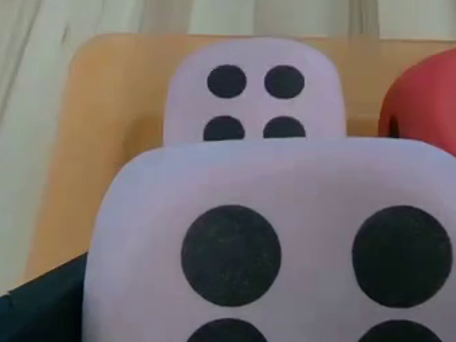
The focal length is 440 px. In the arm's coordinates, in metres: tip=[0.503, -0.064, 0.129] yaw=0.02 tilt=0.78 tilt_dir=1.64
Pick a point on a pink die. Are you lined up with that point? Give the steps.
Pink die: pixel (305, 289)
Going straight down, the gripper lands at: (293, 247)
Gap right in the image: about 0.001 m
Gap up in the image: about -0.015 m
Image right, in the arm's axes = (cos(yaw), sin(yaw)) = (cos(0.02), sin(0.02)) = (1.000, 0.020)
Image up, in the arm's axes = (-sin(yaw), cos(yaw)) = (-0.020, 1.000)
Move = gap right * image right + gap up * image up = 0.001 * (1.000, 0.020) + (-0.015) * (-0.020, 1.000) = (0.001, -0.015) m
Goal = tip + move = (0.503, -0.064) + (0.001, -0.015) = (0.504, -0.079) m
Distance to move = sqrt(0.001^2 + (-0.015)^2) = 0.015 m
Lined up (within 0.02 m)? 0.015 < 0.02, so yes
